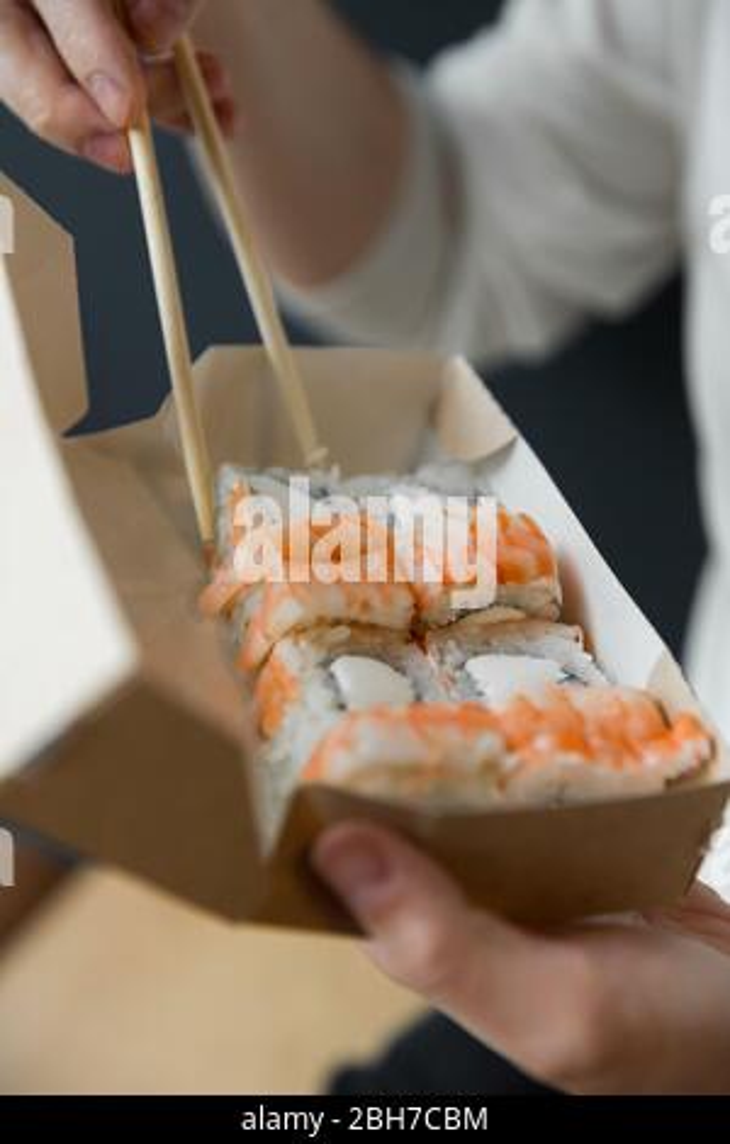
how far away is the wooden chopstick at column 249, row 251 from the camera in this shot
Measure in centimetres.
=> About 55.1 cm
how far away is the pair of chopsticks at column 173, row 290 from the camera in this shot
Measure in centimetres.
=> About 51.3 cm
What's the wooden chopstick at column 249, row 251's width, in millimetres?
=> About 5 mm
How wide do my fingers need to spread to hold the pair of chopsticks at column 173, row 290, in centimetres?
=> About 3.0 cm
